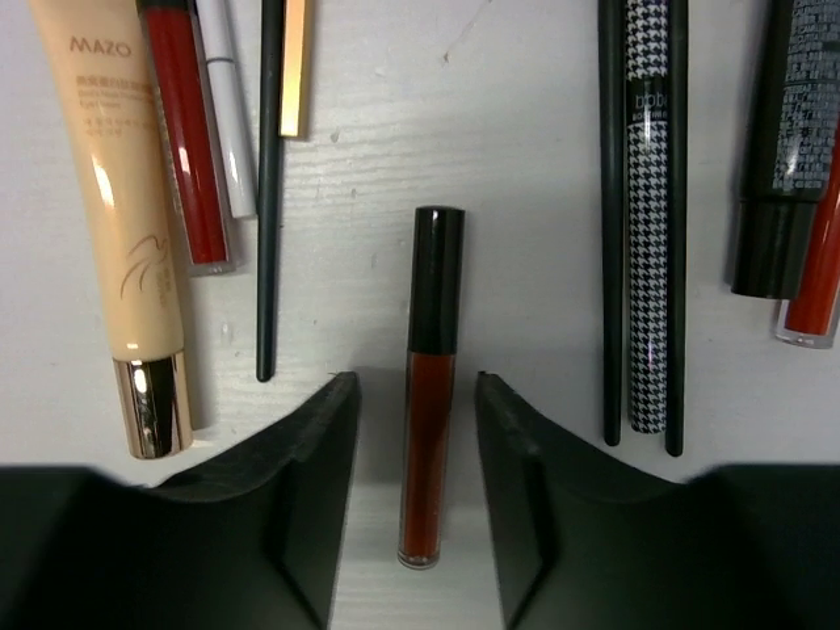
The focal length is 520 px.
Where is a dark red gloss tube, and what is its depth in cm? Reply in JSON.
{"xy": [439, 226], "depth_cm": 13.1}
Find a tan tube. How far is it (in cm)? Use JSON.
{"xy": [92, 38], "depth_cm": 12.6}
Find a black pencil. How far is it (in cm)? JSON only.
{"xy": [267, 219], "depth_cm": 14.0}
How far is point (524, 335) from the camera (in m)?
0.14
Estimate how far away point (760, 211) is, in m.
0.13
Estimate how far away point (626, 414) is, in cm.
14.8
